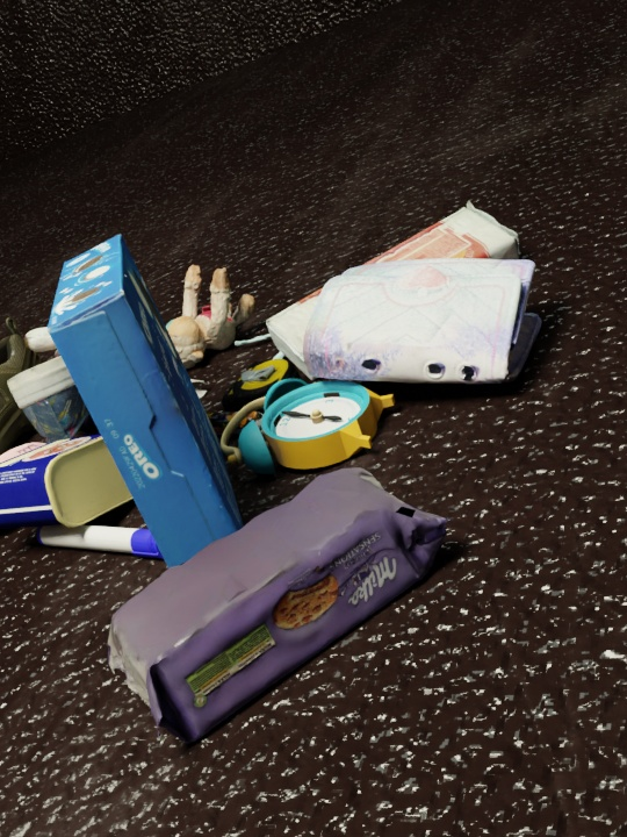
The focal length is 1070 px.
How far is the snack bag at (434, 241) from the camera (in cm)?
95.0
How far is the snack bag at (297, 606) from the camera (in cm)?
63.2
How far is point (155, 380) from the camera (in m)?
0.734
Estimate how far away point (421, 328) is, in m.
0.781
